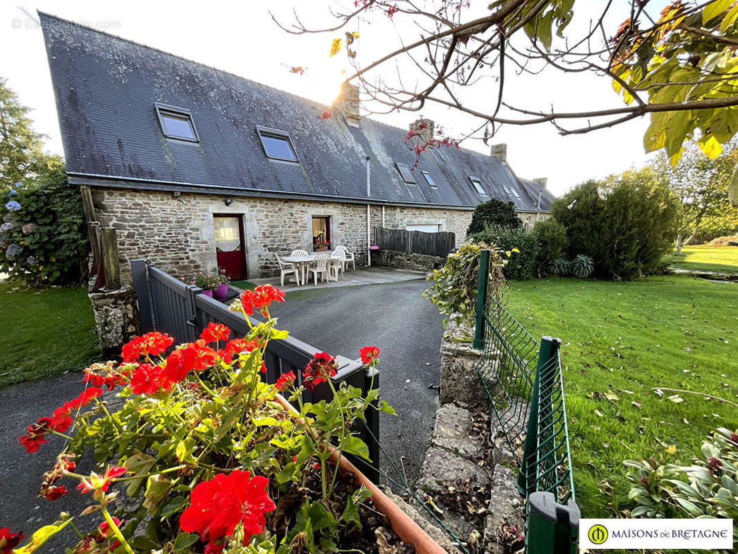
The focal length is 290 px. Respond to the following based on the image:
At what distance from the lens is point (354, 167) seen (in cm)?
1222

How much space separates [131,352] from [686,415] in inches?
159

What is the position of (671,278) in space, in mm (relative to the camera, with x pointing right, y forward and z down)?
(10306, 9781, 59)

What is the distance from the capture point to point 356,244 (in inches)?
471

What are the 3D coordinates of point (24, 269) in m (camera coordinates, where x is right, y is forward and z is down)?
(-9.39, 7.82, -0.22)

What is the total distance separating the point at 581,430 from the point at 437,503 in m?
1.37

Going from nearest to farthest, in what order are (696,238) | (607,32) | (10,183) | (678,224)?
(607,32) < (678,224) < (10,183) < (696,238)

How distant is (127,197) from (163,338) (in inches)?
302

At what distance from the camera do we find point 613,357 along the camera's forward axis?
3650 mm

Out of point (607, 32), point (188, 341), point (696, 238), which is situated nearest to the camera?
point (607, 32)

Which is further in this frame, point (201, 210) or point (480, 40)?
point (201, 210)

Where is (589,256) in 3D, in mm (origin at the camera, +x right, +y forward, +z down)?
(7502, 9758, -695)

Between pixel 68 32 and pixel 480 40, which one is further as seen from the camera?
pixel 68 32

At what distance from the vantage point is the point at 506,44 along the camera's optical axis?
4.78 ft

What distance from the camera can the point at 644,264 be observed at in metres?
9.59

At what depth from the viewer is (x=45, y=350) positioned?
4.18 meters

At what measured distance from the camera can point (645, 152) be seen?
1.44 meters

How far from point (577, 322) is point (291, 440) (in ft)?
18.5

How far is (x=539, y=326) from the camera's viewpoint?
185 inches

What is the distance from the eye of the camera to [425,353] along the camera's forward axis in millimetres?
4172

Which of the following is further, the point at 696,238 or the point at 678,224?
the point at 696,238

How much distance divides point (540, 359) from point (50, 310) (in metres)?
8.75

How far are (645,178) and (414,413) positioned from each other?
11.7 metres
